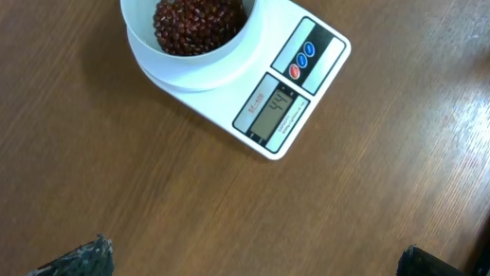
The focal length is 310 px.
Operator: how much do we shift the wrist sideways to center the fingers on the scale at pixel (256, 91)
Robot: left by 0.4 cm
Operator: how much do we shift the wrist sideways to center the fingers on the display at pixel (280, 101)
Robot: right by 2.1 cm
Operator: Estimate how much forward motion is left before the fingertips come level with the display at pixel (280, 101).
Robot: 24.0 cm
Operator: How far is the scale at pixel (256, 91) in front of your fingers, counting only the gripper's forward direction?
Robot: 24.4 cm
